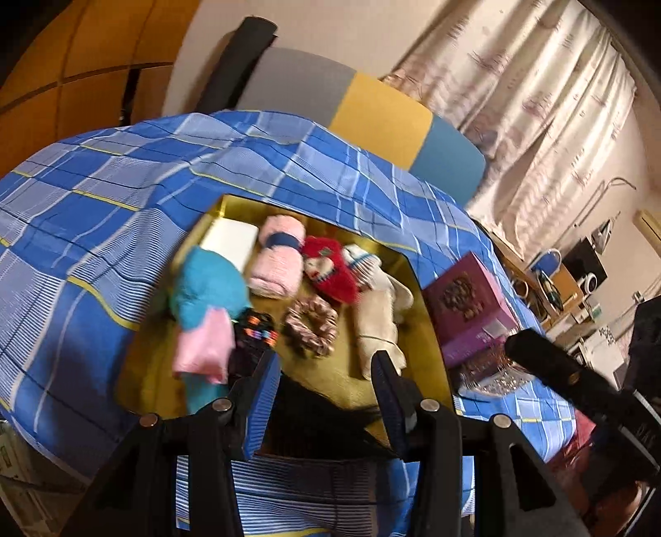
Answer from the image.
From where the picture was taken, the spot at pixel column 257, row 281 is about 242 millimetres away.
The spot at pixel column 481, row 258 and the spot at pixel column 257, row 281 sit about 731 millimetres from each other.
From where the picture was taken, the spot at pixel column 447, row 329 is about 272 millimetres away.
